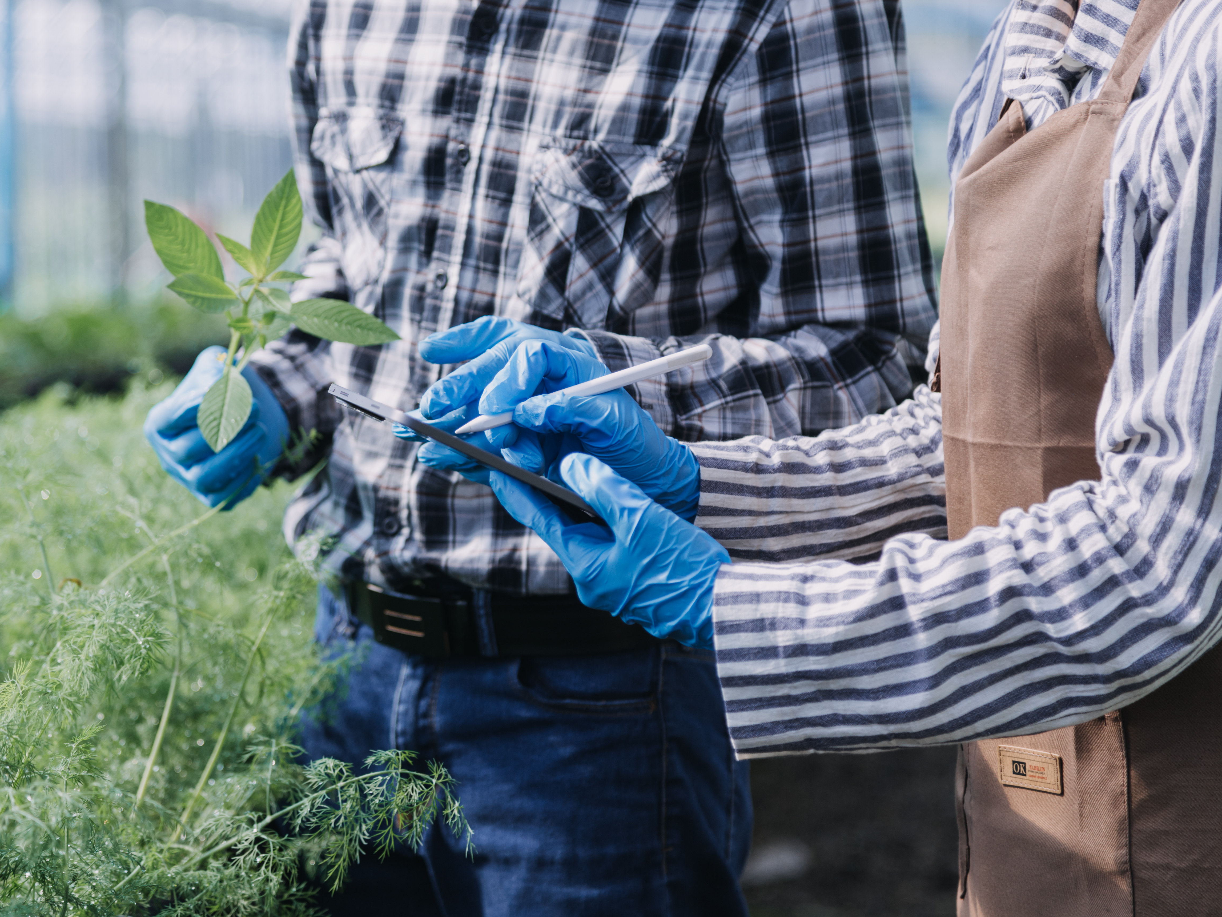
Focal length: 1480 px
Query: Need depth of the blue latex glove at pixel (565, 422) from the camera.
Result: 35.8 inches
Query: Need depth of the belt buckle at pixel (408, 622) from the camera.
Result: 41.8 inches
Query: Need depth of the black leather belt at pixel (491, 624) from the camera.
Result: 40.8 inches
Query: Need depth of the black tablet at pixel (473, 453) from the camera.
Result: 34.7 inches
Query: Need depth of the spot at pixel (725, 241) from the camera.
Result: 42.1 inches
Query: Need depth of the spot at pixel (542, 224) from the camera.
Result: 41.4 inches
